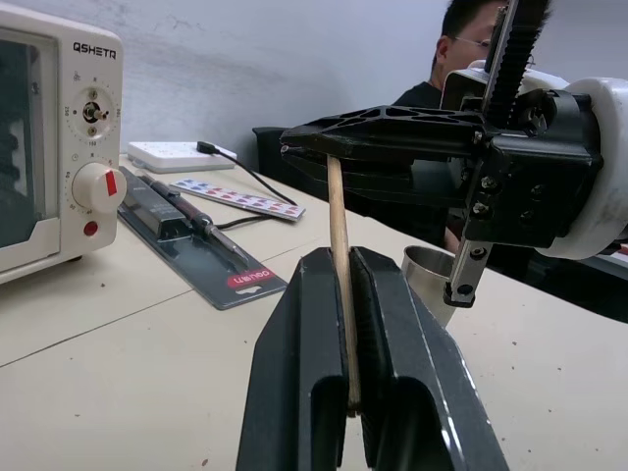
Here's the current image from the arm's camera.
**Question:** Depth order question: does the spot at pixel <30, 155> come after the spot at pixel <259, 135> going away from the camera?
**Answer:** no

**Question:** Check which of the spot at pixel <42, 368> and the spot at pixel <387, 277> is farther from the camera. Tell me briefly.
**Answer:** Probably the spot at pixel <42, 368>.

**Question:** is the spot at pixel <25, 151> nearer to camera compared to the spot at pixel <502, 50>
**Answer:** no

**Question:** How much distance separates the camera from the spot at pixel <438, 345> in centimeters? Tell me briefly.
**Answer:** Maybe 6.4 centimeters.

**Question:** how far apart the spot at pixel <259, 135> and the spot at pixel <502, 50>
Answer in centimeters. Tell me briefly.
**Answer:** Approximately 77.2 centimeters.

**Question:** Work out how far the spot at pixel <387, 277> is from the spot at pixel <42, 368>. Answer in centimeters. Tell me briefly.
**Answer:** Close to 24.3 centimeters.

